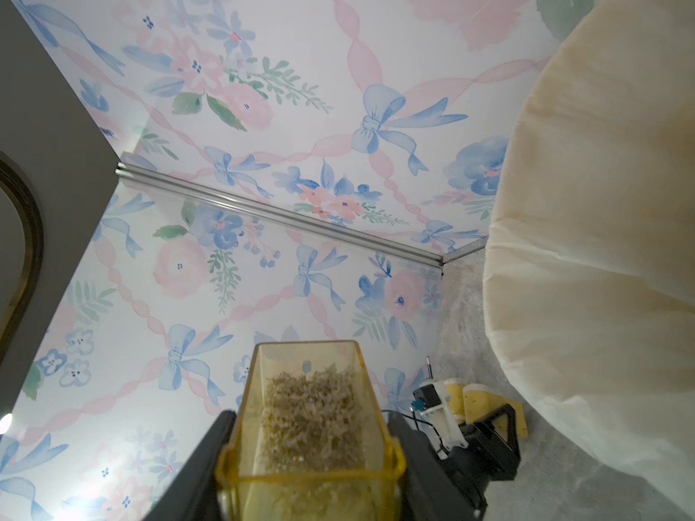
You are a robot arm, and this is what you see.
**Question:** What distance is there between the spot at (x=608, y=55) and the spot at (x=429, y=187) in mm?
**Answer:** 404

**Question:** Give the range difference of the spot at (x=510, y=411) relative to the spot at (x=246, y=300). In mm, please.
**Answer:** -258

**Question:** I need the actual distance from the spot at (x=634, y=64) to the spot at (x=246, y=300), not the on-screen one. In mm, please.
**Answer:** 741

